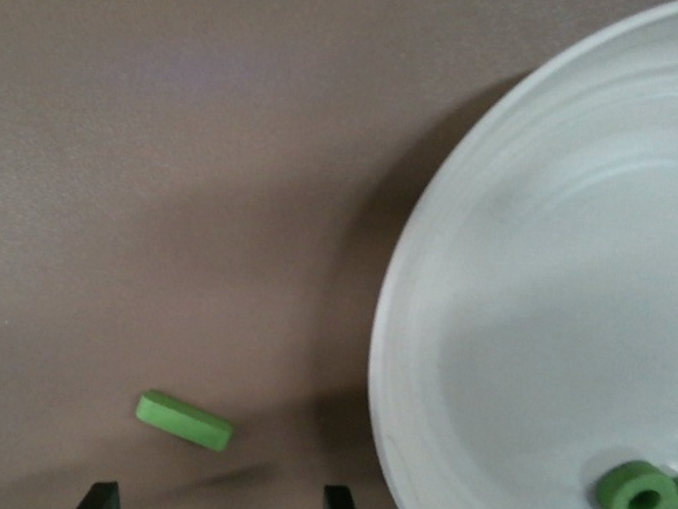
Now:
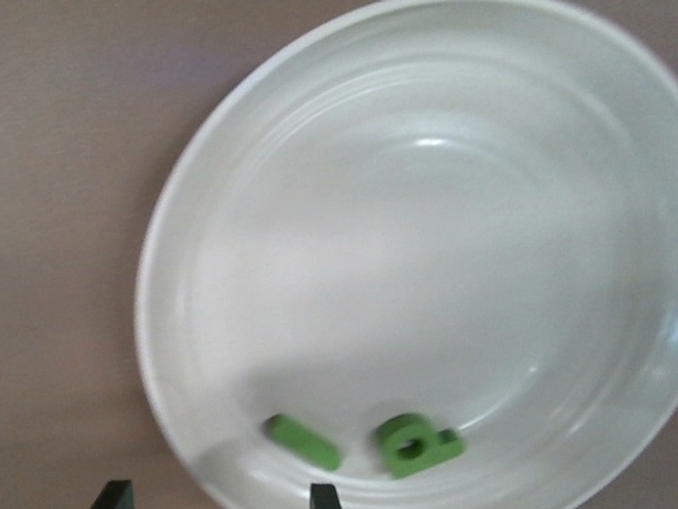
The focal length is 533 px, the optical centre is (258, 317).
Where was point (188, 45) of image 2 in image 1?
[401, 82]
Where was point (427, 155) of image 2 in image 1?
[654, 179]
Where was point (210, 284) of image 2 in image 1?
[427, 330]
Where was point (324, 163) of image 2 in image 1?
[545, 194]
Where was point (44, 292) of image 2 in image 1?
[240, 349]
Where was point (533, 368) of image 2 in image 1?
out of view
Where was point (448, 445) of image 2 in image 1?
out of view
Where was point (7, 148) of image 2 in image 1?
[209, 198]
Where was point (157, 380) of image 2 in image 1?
[385, 439]
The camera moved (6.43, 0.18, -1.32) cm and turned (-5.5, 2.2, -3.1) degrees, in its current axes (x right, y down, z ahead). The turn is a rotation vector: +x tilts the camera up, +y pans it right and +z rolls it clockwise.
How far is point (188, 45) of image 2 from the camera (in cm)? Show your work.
Same point in image 1: (401, 82)
Lens distortion: small
Corrected for the turn = (401, 82) rotated by (5.5, -2.2, 3.1) degrees = (400, 29)
Disparity in x = 400 - 188 = 212 px
Pixels from centre = 400 - 258 = 142 px
Depth = (focal length · move right - pixels from centre · move ahead) / disparity = (533 · 6.43 - 142 · (-1.32)) / 212 = (3427.19 - (-187.44)) / 212 = 3614.63 / 212 = 17.1 cm
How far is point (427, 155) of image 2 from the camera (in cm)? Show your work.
Same point in image 1: (654, 179)
Lens distortion: small
Corrected for the turn = (654, 179) rotated by (5.5, -2.2, 3.1) degrees = (642, 149)
Disparity in x = 642 - 427 = 215 px
Pixels from centre = 642 - 258 = 384 px
Depth = (focal length · move right - pixels from centre · move ahead) / disparity = (533 · 6.43 - 384 · (-1.32)) / 215 = (3427.19 - (-506.88)) / 215 = 3934.07 / 215 = 18.3 cm
